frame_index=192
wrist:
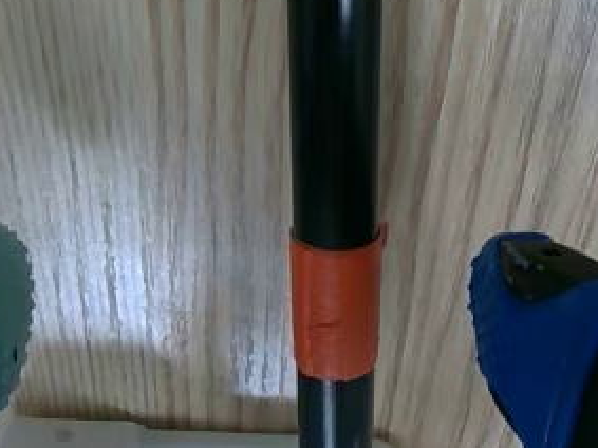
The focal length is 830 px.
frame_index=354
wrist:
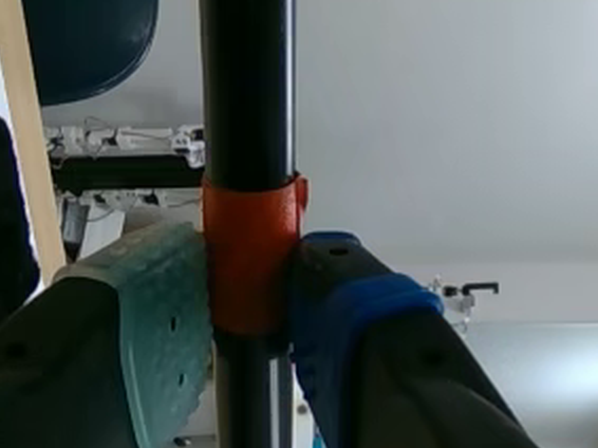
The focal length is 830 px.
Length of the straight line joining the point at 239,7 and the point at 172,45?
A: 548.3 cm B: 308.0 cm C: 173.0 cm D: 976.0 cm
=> C
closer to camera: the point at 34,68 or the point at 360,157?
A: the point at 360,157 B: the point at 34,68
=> B
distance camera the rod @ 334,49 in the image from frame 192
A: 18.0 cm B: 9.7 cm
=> B
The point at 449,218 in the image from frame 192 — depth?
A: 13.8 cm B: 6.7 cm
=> A
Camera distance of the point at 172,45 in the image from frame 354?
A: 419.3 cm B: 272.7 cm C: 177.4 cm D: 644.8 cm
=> C
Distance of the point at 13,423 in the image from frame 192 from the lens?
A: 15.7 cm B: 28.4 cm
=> A
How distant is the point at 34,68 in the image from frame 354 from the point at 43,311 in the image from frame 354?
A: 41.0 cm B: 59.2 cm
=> B
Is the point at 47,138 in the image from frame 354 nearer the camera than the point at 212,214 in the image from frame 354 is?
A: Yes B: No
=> B
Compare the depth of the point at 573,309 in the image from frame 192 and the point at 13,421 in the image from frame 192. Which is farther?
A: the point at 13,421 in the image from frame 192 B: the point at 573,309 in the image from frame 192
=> A
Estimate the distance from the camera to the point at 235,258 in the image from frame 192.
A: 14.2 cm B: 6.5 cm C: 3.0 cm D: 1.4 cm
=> A
